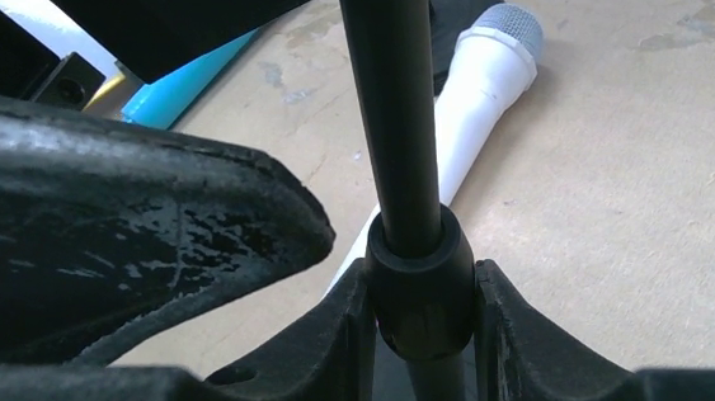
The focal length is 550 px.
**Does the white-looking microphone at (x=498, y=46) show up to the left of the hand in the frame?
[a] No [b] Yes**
[a] No

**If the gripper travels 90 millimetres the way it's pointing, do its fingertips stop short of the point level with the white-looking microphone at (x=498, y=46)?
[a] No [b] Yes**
[b] Yes

